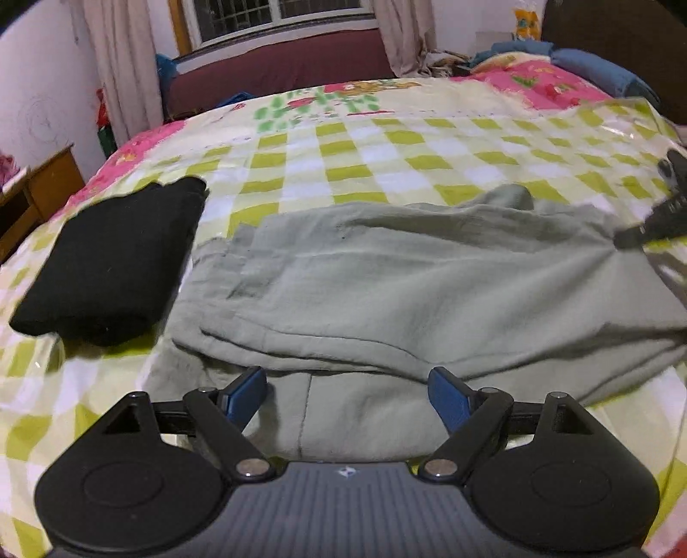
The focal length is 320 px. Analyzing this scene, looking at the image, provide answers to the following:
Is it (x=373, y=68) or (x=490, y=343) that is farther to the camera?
(x=373, y=68)

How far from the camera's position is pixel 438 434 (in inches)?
5.15

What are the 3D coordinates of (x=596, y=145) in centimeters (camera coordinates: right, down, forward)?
(52.0, -31.8, 45.5)

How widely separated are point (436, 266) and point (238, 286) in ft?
0.418

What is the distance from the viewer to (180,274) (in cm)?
26.5

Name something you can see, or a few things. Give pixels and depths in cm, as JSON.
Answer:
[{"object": "pants", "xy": [387, 292], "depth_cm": 18.4}, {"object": "checked bedcover", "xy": [378, 146], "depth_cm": 44.7}]

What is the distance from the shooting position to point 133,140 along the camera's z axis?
0.968 meters

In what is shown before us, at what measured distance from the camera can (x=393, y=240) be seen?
212mm

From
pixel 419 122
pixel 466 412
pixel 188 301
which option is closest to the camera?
pixel 466 412

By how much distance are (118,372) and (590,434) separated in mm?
275

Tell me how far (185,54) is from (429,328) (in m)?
2.591

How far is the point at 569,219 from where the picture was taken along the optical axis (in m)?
0.213

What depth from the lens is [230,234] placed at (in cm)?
29.3

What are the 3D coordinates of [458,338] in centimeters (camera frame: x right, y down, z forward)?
(6.0, 2.1, 16.3)

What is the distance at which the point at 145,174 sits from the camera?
48.3 cm

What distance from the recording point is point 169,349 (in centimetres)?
16.9

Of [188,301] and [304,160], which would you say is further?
[304,160]

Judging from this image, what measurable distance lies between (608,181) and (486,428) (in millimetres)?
471
